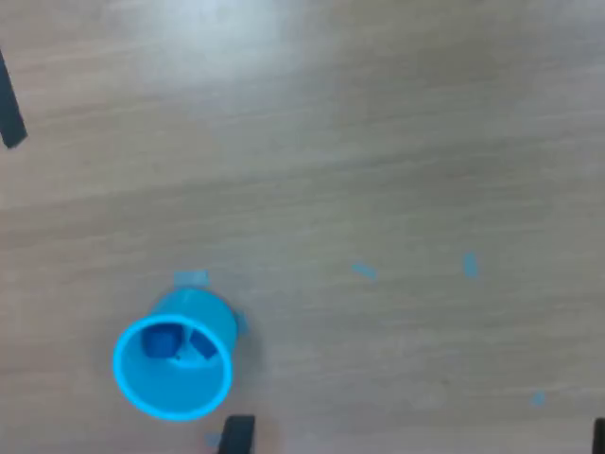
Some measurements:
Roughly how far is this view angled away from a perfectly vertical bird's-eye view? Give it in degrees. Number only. 19
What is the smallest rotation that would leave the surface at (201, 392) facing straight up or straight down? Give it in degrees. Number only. 87
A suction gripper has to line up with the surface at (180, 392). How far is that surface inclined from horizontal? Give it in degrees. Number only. 90
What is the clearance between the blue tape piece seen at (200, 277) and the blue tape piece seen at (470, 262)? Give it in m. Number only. 0.23
